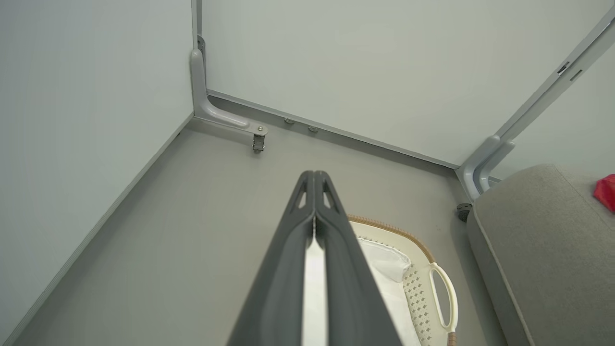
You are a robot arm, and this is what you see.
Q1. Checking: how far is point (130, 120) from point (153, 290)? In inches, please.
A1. 12.4 in.

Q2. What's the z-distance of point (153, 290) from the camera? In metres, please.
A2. 0.423 m.

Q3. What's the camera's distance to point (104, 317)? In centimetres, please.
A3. 37.4 cm.

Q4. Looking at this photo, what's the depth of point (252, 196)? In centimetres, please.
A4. 62.3 cm.

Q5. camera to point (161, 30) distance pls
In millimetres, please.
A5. 415 mm.

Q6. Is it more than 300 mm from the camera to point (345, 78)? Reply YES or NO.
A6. YES.

